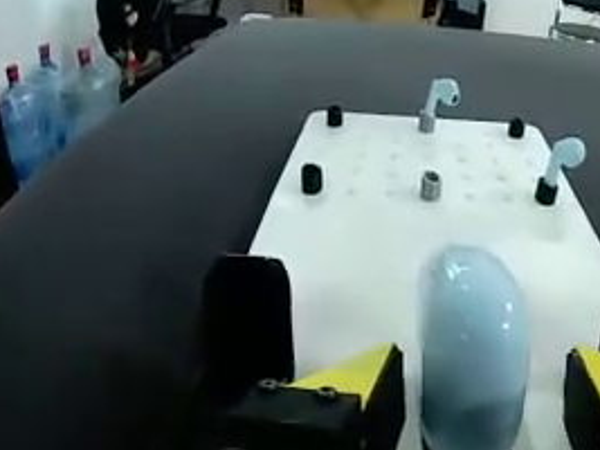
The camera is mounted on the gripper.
1. Would you say the black stand near <248, 309> or the earbud case near <475, 347> is farther from the camera?
It's the black stand.
2. What's the z-distance of the white board near <383, 199> from the camera?
Roughly 23.4 centimeters.
3. Next, the distance between the black stand near <248, 309> and the earbud case near <475, 347>.
Approximately 7.1 centimeters.
4. What is the depth separation between the spot at pixel <160, 208> and the spot at pixel <129, 142>, the farther of the two?
About 6.9 centimeters.
5. Give the 3D distance separating the white board near <383, 199> and the spot at pixel <129, 70>.
Just about 208.6 centimeters.
